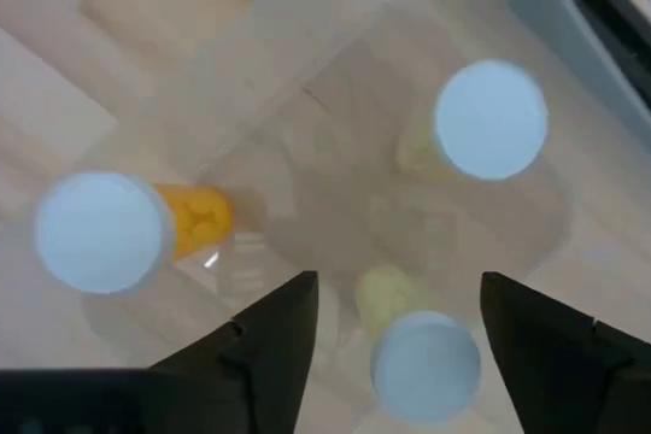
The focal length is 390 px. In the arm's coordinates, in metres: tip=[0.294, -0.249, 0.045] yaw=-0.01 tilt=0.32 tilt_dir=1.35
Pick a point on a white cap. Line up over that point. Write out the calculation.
White cap: at (103, 217)
Spot straight below the gripper: (386, 257)
Error right in the picture ≈ -0.071 m
Error up in the picture ≈ 0.019 m
Picture right, in the arm's axes = (cos(yaw), sin(yaw)) = (cos(-0.01), sin(-0.01)) = (1.000, -0.010)
Picture up, in the arm's axes = (-sin(yaw), cos(yaw)) = (0.010, 1.000)
Move = error right · picture right + error up · picture up = -0.071 · (1.000, -0.010) + 0.019 · (0.010, 1.000) = (-0.071, 0.020) m
Target = tip + move = (0.294, -0.249) + (-0.071, 0.020) = (0.223, -0.229) m
Length of the move = √((-0.071)² + 0.020²) = 0.074 m
Lined up to begin with (within 0.02 m)? 0.074 ≥ 0.02, so no
